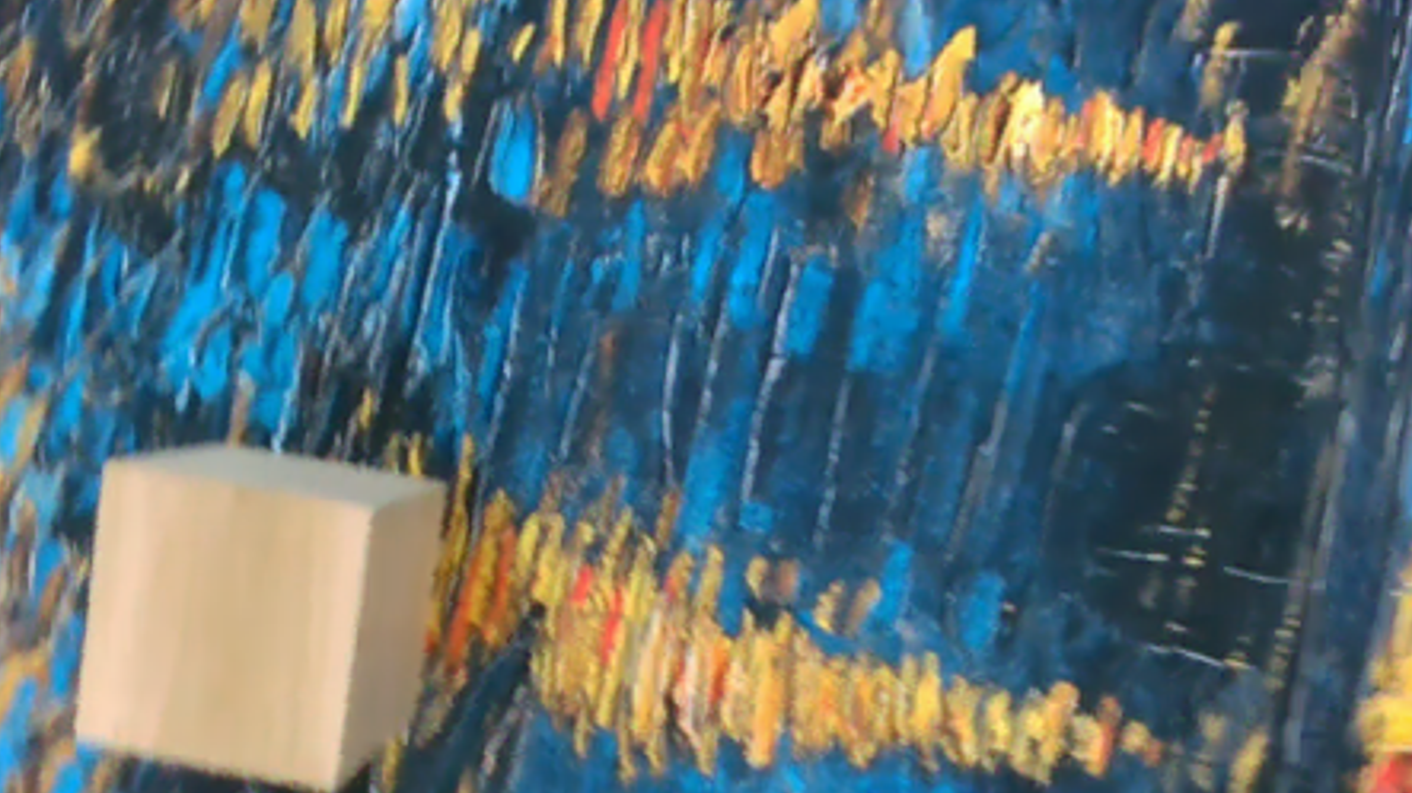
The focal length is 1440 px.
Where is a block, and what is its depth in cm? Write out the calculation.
Position in the image: (262, 578)
Edge pixels: (94, 589), (421, 641)
Span in the image = sqrt((421 - 94)^2 + (641 - 589)^2) = 331 px
Actual span: about 7.4 cm
Depth = focal length * actual span / span in the image = 1440 * 7.4 / 331 = 32.2 cm
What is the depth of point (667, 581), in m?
0.348
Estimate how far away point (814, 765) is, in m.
0.347
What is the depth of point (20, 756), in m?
0.370
